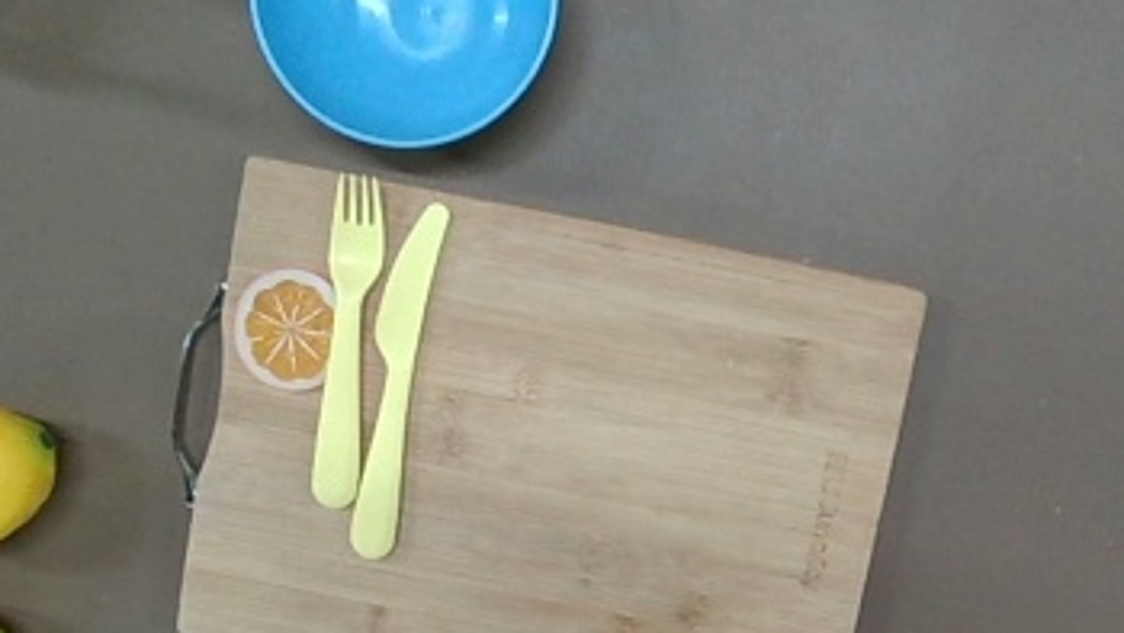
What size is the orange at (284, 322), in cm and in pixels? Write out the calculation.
True span ≈ 5.6 cm
Endpoints: (284, 271), (284, 390)
Apparent span = 390 − 271 = 119 px
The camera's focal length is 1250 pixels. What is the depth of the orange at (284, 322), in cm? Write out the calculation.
Distance = focal length × true span / apparent span = 1250 × 5.6 / 119 = 58.8 cm
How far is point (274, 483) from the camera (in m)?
0.602
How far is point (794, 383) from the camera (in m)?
0.597
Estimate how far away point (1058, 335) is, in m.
0.605
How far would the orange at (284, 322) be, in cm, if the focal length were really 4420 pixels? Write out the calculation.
Distance = focal length × true span / apparent span = 4420 × 5.6 / 119 = 208.0 cm
